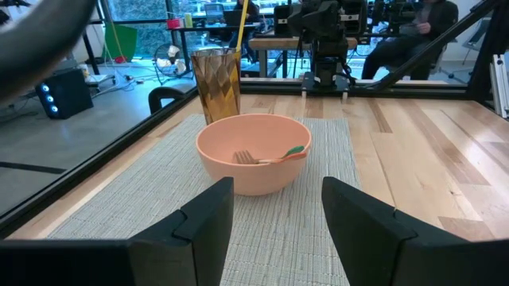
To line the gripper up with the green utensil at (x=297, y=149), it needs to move 3.8 cm to the right.
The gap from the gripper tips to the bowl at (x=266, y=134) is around 28.6 cm.
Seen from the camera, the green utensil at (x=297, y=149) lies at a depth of 30.3 cm.
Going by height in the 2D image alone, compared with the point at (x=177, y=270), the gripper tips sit higher.
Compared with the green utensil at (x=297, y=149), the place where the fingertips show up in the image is lower.
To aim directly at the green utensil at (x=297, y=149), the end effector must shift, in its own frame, down.
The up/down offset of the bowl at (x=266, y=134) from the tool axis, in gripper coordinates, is 6.4 cm down.
